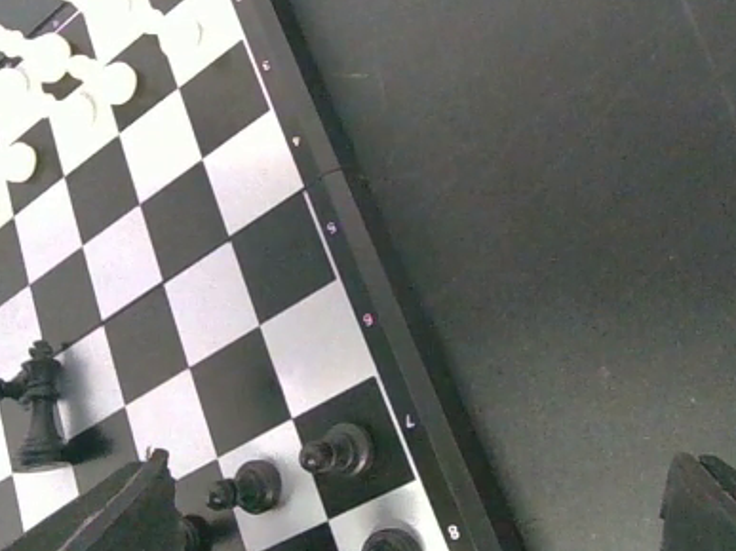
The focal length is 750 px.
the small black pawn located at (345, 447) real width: 1.3 cm.
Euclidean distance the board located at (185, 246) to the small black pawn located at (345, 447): 9.5 cm.
